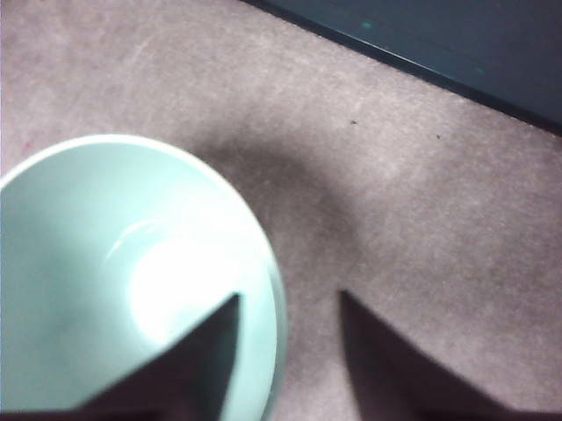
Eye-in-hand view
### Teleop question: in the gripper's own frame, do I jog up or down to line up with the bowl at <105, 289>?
Down.

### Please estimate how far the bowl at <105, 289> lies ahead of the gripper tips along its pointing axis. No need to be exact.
2 inches.

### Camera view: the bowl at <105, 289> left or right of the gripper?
Left.

